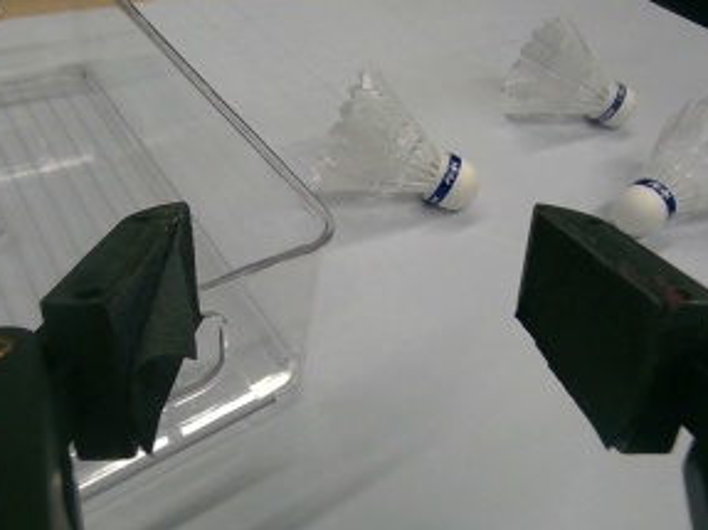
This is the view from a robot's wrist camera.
What is the true 3D distance from the spot at (617, 348) to the spot at (632, 440)?

15 millimeters

How much distance separates the camera from the spot at (60, 299)?

74 millimeters

What's the depth to the spot at (682, 336)?

80 millimeters

I want the one farther from the camera, the spot at (632, 440) or the spot at (40, 425).

the spot at (632, 440)

